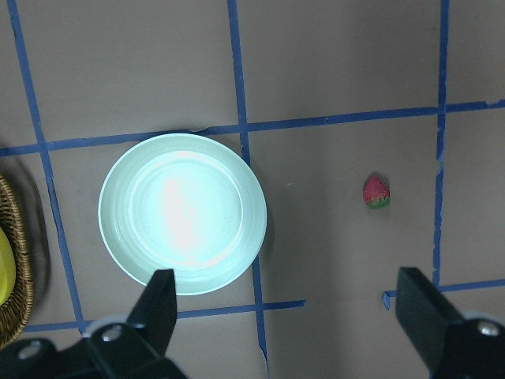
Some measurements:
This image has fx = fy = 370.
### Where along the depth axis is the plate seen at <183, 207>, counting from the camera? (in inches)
17.9 in

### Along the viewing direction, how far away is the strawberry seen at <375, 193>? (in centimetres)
44.1 cm

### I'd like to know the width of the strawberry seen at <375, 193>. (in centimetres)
3.5 cm

